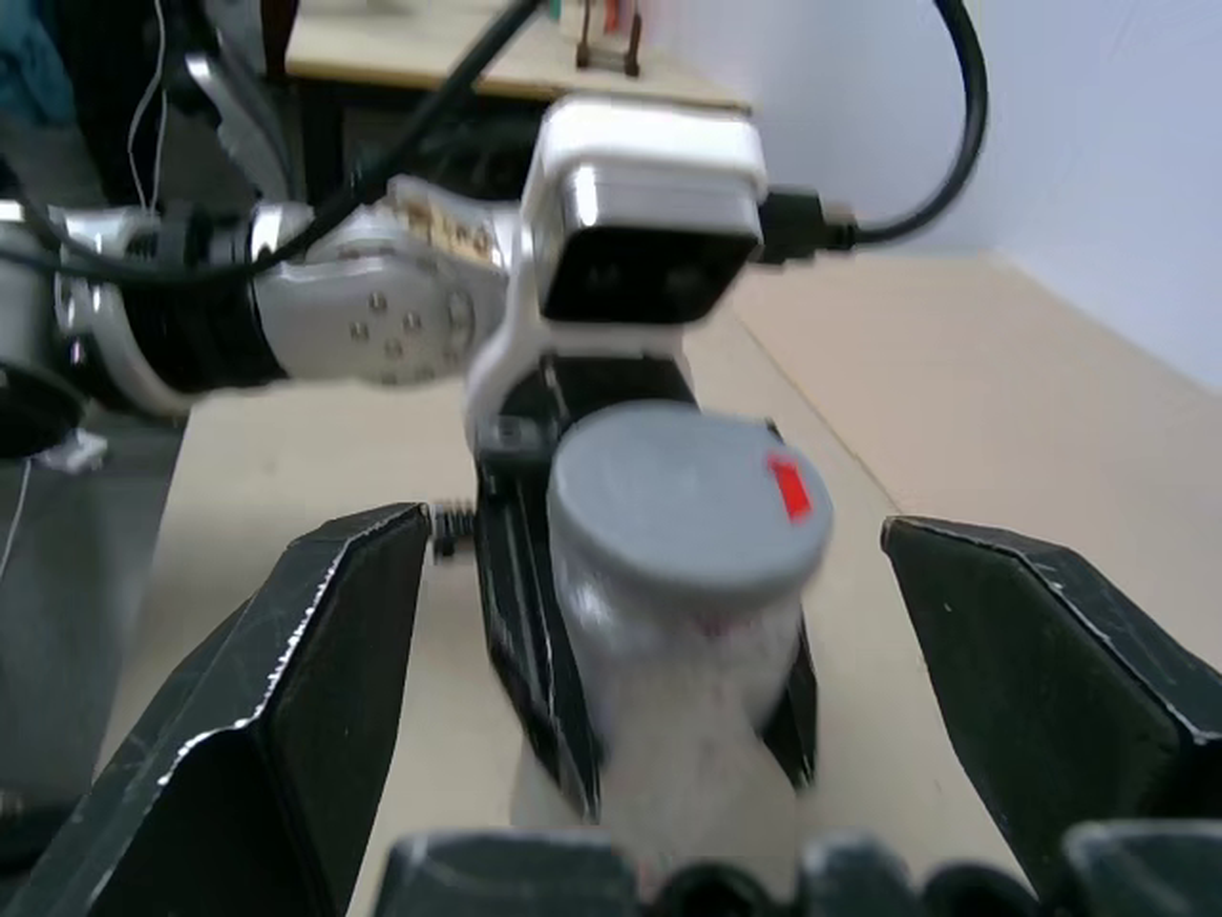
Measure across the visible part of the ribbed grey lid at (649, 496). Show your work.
True size: about 4.3 cm
Endpoints: (553, 476), (827, 535)
Size in pixels = sqrt((827 - 553)^2 + (535 - 476)^2) = 280 px
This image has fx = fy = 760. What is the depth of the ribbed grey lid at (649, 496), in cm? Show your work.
Distance = focal length * true size / size in pixels = 760 * 4.3 / 280 = 11.7 cm
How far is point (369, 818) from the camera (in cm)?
7.7
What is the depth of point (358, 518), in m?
0.088
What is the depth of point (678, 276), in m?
0.156
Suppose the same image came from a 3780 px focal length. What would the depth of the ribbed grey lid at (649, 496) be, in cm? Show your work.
Distance = focal length * true size / size in pixels = 3780 * 4.3 / 280 = 58.0 cm
